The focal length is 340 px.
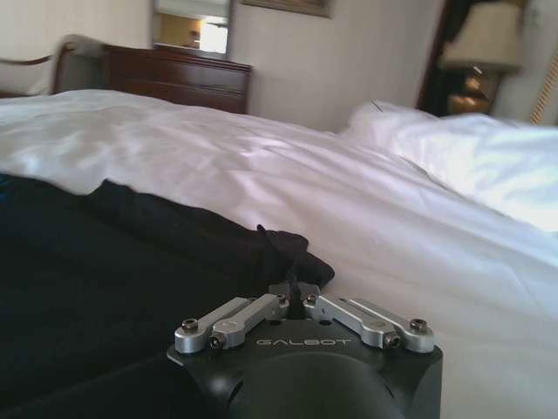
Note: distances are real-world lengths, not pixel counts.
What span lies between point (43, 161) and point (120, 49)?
2.689 meters

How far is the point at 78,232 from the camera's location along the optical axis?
0.252 m

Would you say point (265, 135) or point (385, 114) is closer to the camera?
point (265, 135)

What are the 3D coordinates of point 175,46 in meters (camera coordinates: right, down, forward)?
(-0.884, -1.471, 3.006)

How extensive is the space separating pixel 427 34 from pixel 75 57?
293.0cm

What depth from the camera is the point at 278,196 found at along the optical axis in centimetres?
40.5

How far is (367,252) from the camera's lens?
0.311 meters

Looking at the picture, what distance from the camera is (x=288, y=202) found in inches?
15.38

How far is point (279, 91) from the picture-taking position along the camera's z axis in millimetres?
3201

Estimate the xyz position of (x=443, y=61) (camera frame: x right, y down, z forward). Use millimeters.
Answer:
(1003, -905, 2026)

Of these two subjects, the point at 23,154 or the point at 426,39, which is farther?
the point at 426,39

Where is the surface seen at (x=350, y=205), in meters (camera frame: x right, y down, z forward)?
(0.087, -0.008, 0.398)

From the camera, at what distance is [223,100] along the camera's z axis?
2.757 m

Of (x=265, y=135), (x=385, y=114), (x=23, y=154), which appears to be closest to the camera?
(x=23, y=154)

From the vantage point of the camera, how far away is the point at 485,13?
182.4 centimetres

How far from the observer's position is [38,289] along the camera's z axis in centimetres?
20.3

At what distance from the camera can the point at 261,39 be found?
304.7 cm

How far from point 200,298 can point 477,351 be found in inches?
6.80

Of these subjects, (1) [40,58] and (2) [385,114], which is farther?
(1) [40,58]

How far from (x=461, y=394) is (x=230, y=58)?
3312 millimetres

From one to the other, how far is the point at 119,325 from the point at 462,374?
19.0cm

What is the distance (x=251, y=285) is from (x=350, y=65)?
10.837ft

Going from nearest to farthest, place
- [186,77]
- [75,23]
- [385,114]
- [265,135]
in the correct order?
1. [265,135]
2. [385,114]
3. [186,77]
4. [75,23]
